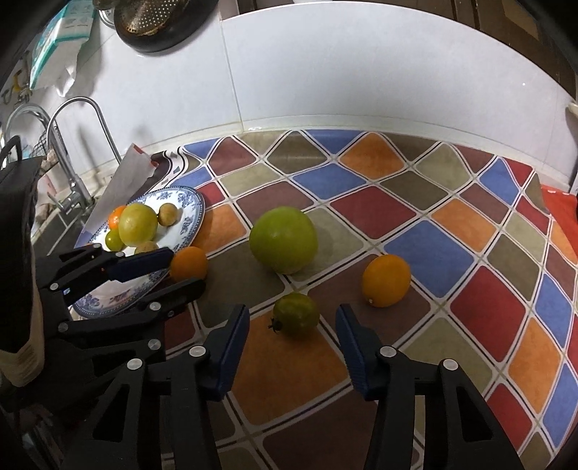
closer to camera (the surface at [299, 288] vs the white tiled wall at [325, 72])	the surface at [299, 288]
closer to camera (the stem at [276, 325] vs the large round green fruit at [284, 239])	the stem
closer to camera (the surface at [383, 179] vs the yellow-orange oval fruit at [385, 280])	the yellow-orange oval fruit at [385, 280]
closer to camera (the surface at [290, 418] vs the surface at [388, 110])	the surface at [290, 418]
closer to camera (the surface at [317, 347] vs the surface at [445, 170])	the surface at [317, 347]
the surface at [379, 82] distance from lens	229mm
spatial distance the yellow-orange oval fruit at [385, 280] to the stem at [276, 325]	72mm
